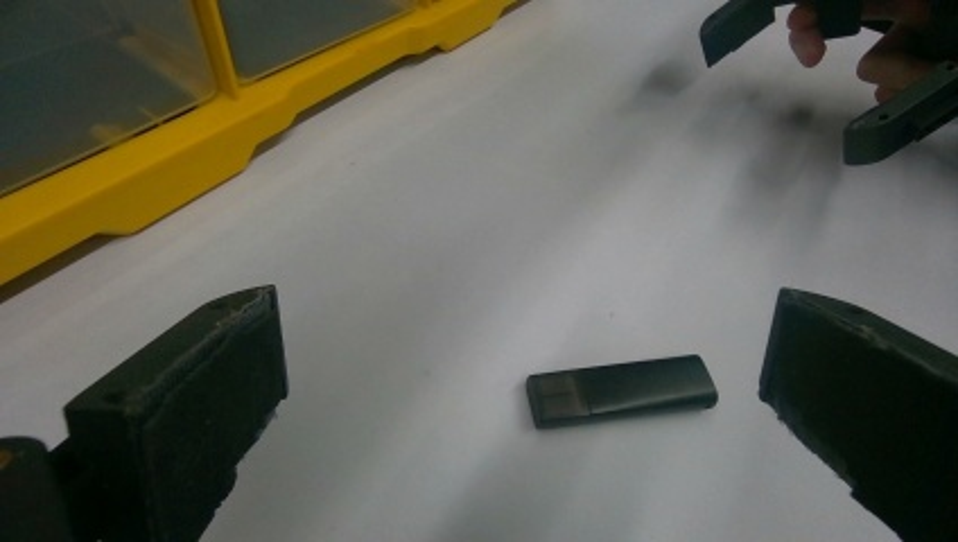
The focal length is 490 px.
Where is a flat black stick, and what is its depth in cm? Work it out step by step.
Position in the image: (622, 391)
Edge pixels: (618, 365), (625, 416)
Span in the image = sqrt((625 - 618)^2 + (416 - 365)^2) = 51 px
Real span ≈ 1.6 cm
Depth = focal length * real span / span in the image = 490 * 1.6 / 51 = 15.4 cm
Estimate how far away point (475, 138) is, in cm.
24.3
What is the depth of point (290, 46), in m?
0.204
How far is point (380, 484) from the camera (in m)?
0.138
